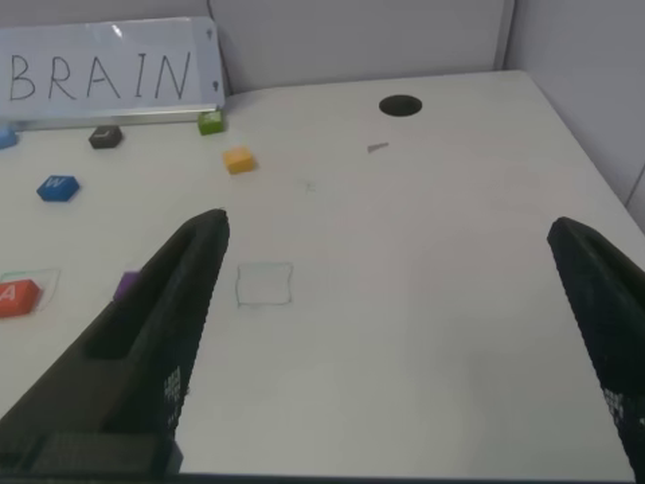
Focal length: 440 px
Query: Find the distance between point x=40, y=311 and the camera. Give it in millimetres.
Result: The camera is 406 millimetres from point x=40, y=311.
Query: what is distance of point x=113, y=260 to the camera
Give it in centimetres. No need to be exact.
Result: It's roughly 44 centimetres from the lens.
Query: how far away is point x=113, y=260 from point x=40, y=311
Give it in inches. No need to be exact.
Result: Around 3 inches, point to point.
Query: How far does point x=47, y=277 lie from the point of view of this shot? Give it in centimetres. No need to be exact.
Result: It's about 43 centimetres away.
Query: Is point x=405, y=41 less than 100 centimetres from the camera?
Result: Yes.
